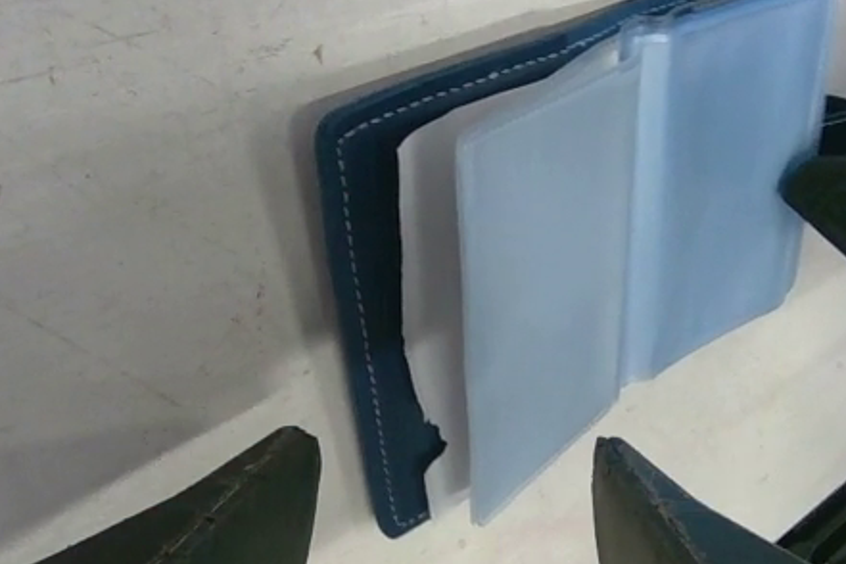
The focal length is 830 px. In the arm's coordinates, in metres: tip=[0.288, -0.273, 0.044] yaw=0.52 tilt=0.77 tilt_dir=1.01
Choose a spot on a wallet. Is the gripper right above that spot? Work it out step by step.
Wallet: pixel (616, 250)
Spot straight below the gripper: (360, 380)
Gap right in the picture ≈ 0.067 m
Gap up in the picture ≈ 0.011 m
Picture right, in the arm's axes = (cos(yaw), sin(yaw)) = (cos(0.52), sin(0.52)) = (0.868, 0.497)
Picture up, in the arm's axes = (-sin(yaw), cos(yaw)) = (-0.497, 0.868)
Move = gap right × picture right + gap up × picture up = 0.067 × (0.868, 0.497) + 0.011 × (-0.497, 0.868) = (0.053, 0.043) m
Target = tip + move = (0.288, -0.273) + (0.053, 0.043) = (0.341, -0.230) m
Distance to move = √(0.053² + 0.043²) = 0.068 m
Lined up (within 0.02 m)? 0.068 ≥ 0.02, so no
